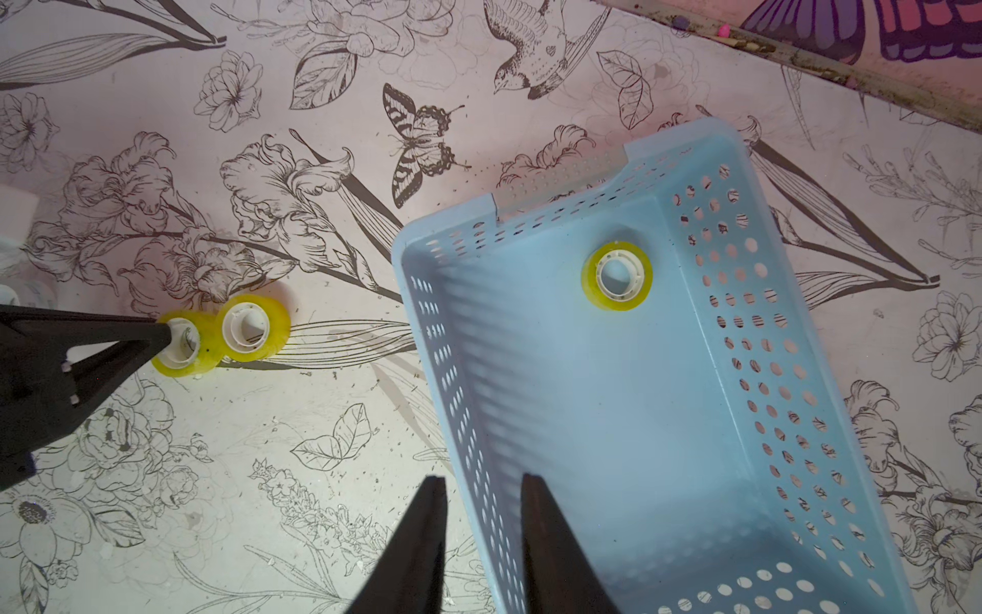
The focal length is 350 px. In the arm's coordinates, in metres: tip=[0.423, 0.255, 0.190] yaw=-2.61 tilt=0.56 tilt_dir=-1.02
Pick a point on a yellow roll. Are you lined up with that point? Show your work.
Yellow roll: pixel (619, 299)
Spot straight below the gripper: (486, 395)
Offset right in the image ≈ 0.098 m
Offset up in the image ≈ 0.070 m
Image right, in the arm's axes = (cos(yaw), sin(yaw)) = (cos(-2.61), sin(-2.61)) = (-0.862, -0.507)
Image up, in the arm's axes = (-sin(yaw), cos(yaw)) = (0.507, -0.862)
Move = offset right * image right + offset up * image up = 0.098 * (-0.862, -0.507) + 0.070 * (0.507, -0.862) = (-0.049, -0.110) m
Target = tip + move = (0.423, 0.255) + (-0.049, -0.110) = (0.374, 0.145) m
Length of the move = sqrt((-0.049)^2 + (-0.110)^2) = 0.120 m
Lined up (within 0.02 m)? 0.120 >= 0.02, so no
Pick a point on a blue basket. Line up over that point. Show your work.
Blue basket: pixel (670, 408)
Spot straight below the gripper: (486, 395)
Offset right in the image ≈ 0.144 m
Offset up in the image ≈ -0.008 m
Image right, in the arm's axes = (cos(yaw), sin(yaw)) = (cos(-2.61), sin(-2.61)) = (-0.862, -0.507)
Image up, in the arm's axes = (-sin(yaw), cos(yaw)) = (0.507, -0.862)
Move = offset right * image right + offset up * image up = 0.144 * (-0.862, -0.507) + (-0.008) * (0.507, -0.862) = (-0.128, -0.066) m
Target = tip + move = (0.423, 0.255) + (-0.128, -0.066) = (0.295, 0.189) m
Length of the move = sqrt((-0.128)^2 + (-0.066)^2) = 0.144 m
Lined up to begin with (within 0.02 m)? 0.144 >= 0.02, so no
